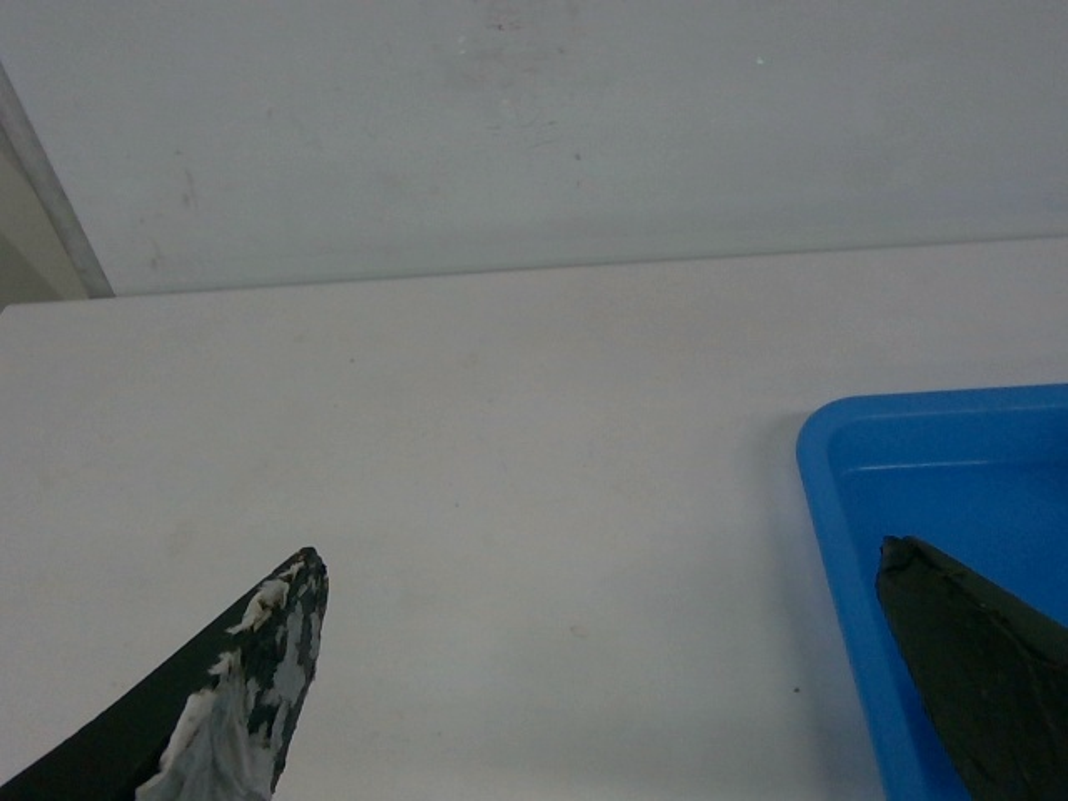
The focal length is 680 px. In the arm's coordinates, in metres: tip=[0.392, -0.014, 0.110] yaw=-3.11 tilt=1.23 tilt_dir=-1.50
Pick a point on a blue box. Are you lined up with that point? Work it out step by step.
Blue box: pixel (962, 468)
Where the gripper would land, going straight down: below the image
Error right in the image ≈ 0.167 m
Error up in the image ≈ 0.137 m
Image right, in the arm's axes = (cos(yaw), sin(yaw)) = (cos(-3.11), sin(-3.11)) = (-1.000, -0.032)
Image up, in the arm's axes = (-sin(yaw), cos(yaw)) = (0.032, -1.000)
Move = error right * image right + error up * image up = 0.167 * (-1.000, -0.032) + 0.137 * (0.032, -1.000) = (-0.163, -0.142) m
Goal = tip + move = (0.392, -0.014) + (-0.163, -0.142) = (0.229, -0.156) m
Length of the move = sqrt((-0.163)^2 + (-0.142)^2) = 0.216 m
Lined up (within 0.02 m)? 0.216 >= 0.02, so no
